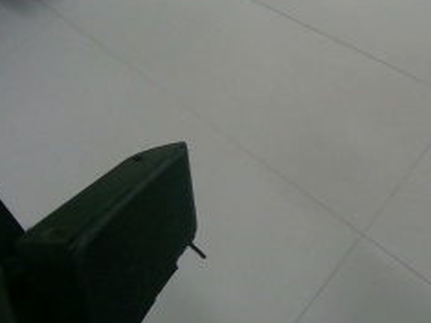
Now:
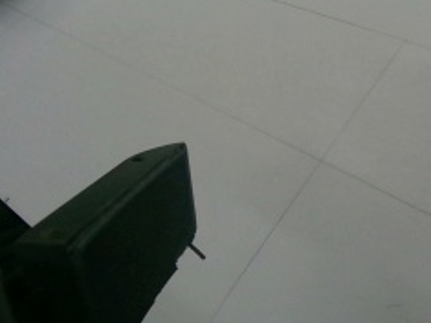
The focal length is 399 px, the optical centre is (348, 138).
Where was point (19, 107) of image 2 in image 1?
[44, 121]
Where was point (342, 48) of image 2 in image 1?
[391, 100]
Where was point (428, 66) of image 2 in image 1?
out of view
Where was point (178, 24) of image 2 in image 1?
[216, 47]
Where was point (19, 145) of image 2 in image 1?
[41, 166]
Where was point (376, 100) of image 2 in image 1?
[426, 168]
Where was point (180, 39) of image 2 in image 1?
[216, 65]
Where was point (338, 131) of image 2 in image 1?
[381, 200]
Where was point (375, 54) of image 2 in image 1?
[427, 112]
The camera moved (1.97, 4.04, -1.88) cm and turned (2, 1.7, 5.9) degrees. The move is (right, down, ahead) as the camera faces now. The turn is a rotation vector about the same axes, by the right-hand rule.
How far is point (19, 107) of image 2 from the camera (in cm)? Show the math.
In image 1: (44, 121)
Lens distortion: small
Without the rotation = (44, 121) rotated by (-2, -1.7, -5.9) degrees = (25, 167)
Disparity in y = 167 - 107 = 60 px
Pixels from centre = 167 - 138 = 29 px
Depth = (focal length * move down - pixels from centre * move ahead) / disparity = (399 * 4.04 - 29 * (-1.88)) / 60 = (1611.96 - (-54.52)) / 60 = 1666.48 / 60 = 27.8 cm
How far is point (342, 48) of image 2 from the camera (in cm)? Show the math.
In image 1: (391, 100)
Lens distortion: small
Without the rotation = (391, 100) rotated by (-2, -1.7, -5.9) degrees = (376, 110)
Disparity in y = 110 - 48 = 62 px
Pixels from centre = 110 - 138 = -28 px
Depth = (focal length * move down - pixels from centre * move ahead) / disparity = (399 * 4.04 - (-28) * (-1.88)) / 62 = (1611.96 - 52.64) / 62 = 1559.32 / 62 = 25.2 cm
